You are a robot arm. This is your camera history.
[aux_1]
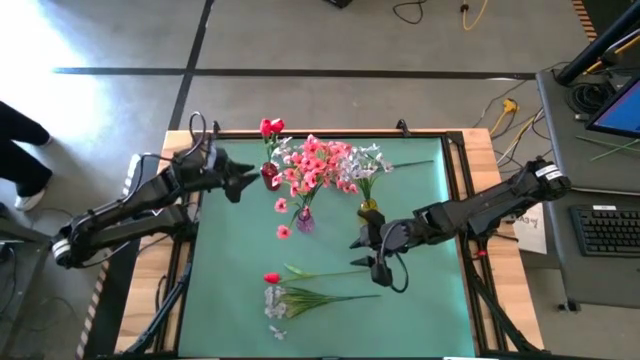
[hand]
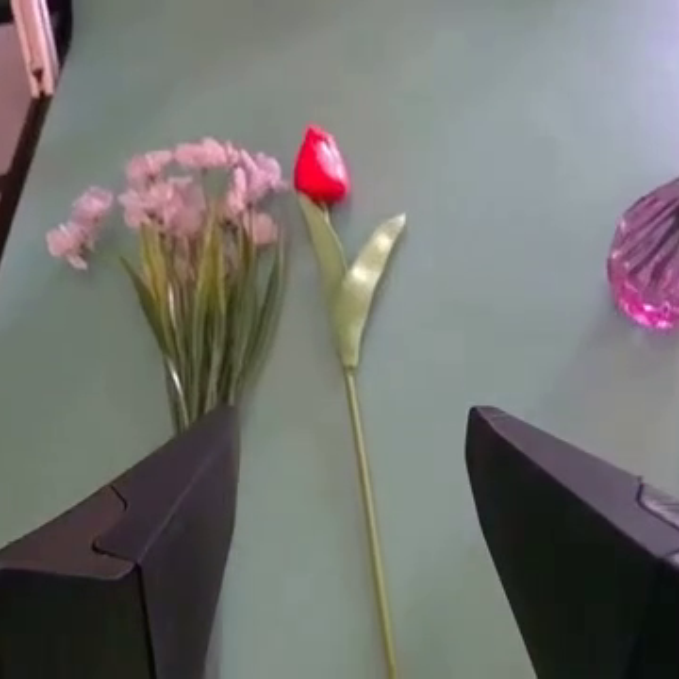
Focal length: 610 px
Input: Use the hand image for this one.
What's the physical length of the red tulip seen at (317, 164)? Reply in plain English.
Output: The estimate for the length of the red tulip seen at (317, 164) is 4.2 centimeters.
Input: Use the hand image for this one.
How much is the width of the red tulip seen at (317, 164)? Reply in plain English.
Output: The breadth of the red tulip seen at (317, 164) is about 3.0 centimeters.
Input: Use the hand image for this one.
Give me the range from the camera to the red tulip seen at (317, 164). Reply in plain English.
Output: Looking through the camera, the red tulip seen at (317, 164) is about 36.5 centimeters away.
